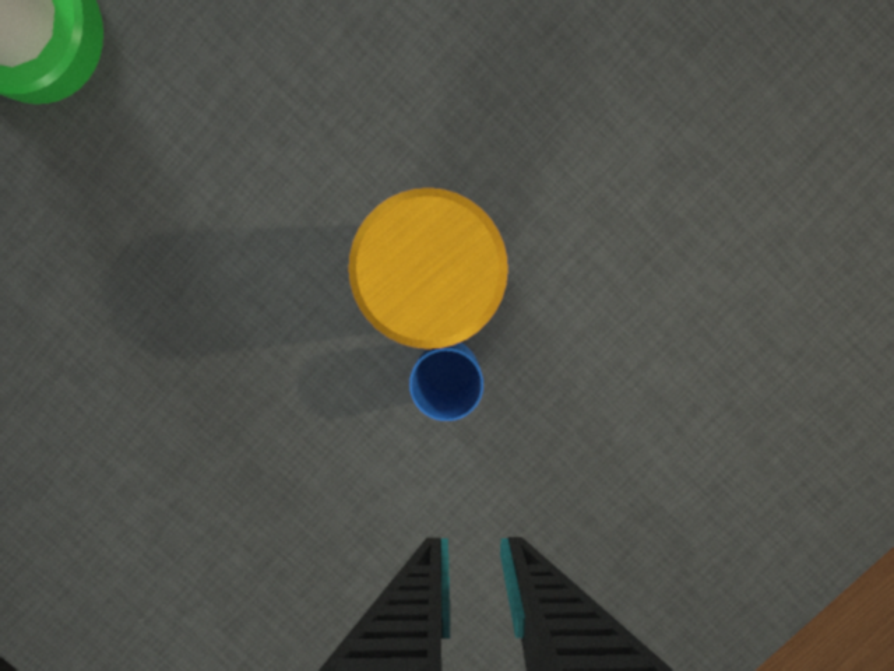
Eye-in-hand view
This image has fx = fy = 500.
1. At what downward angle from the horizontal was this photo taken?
84 deg
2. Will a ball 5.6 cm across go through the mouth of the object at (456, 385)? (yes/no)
No
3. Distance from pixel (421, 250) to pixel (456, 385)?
14.5 cm
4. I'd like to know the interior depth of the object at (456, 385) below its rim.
5.9 cm
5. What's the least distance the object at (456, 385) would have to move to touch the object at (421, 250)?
0.8 cm
